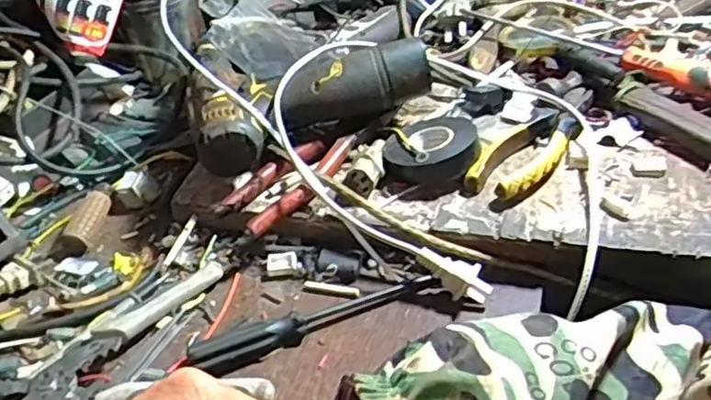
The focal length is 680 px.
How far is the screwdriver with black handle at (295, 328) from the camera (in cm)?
45.5
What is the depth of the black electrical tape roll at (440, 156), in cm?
54.1
